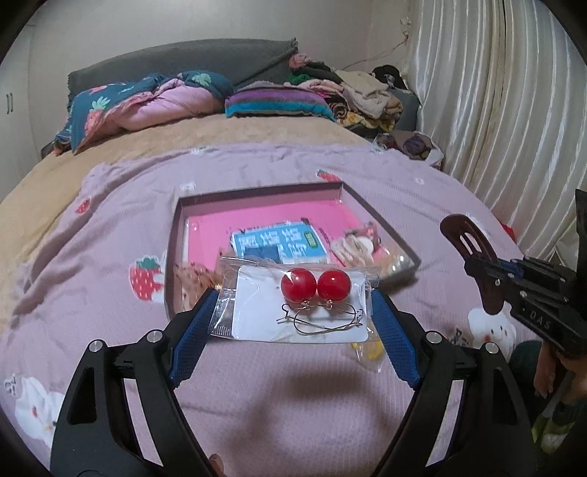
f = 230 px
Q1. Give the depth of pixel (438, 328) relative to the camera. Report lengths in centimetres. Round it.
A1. 22 cm

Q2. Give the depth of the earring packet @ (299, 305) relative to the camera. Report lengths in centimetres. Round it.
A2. 10 cm

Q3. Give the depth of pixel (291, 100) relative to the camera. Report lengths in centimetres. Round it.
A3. 107 cm

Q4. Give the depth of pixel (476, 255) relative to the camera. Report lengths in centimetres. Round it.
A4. 15 cm

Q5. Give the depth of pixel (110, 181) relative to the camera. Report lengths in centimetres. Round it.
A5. 39 cm

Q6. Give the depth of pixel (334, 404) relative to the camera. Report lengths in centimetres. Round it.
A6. 16 cm

